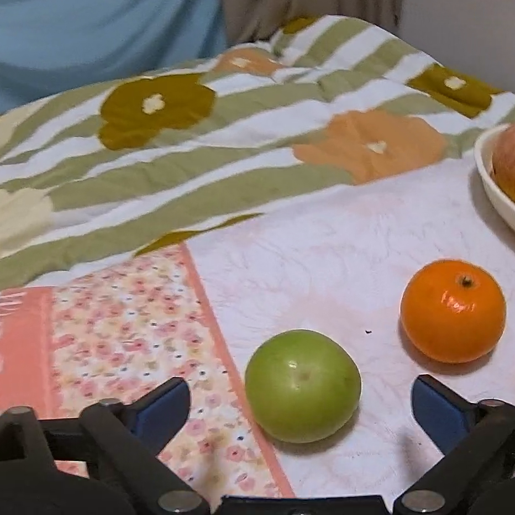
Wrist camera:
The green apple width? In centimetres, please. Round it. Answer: Looks like 5 cm.
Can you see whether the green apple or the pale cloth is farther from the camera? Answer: The farther one is the pale cloth.
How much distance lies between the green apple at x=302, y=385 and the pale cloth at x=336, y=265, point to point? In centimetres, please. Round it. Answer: That's roughly 12 cm.
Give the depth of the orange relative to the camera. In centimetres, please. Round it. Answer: About 19 cm from the camera.
